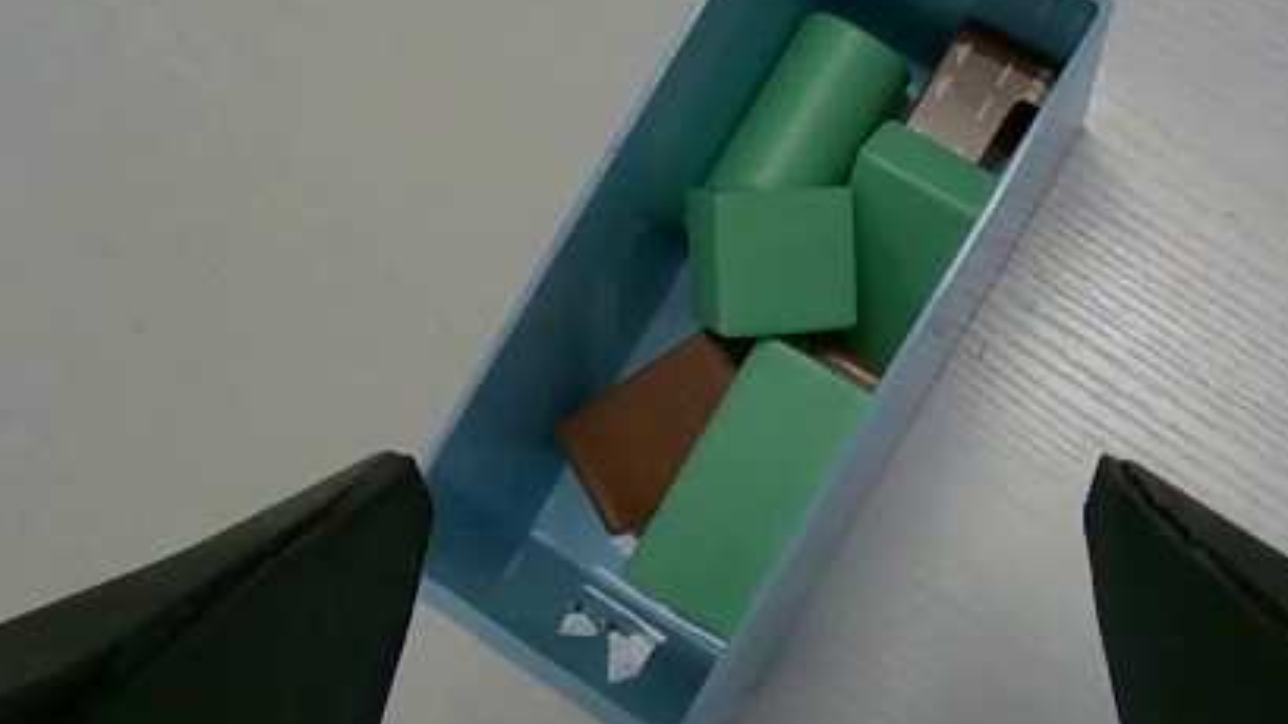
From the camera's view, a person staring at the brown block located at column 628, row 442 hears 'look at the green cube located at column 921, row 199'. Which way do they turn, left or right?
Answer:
right
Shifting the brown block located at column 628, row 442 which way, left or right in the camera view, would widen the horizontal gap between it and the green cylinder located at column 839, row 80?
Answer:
left
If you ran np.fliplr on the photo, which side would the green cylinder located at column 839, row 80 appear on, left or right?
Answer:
left
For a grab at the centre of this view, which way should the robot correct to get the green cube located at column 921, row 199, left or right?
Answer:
right
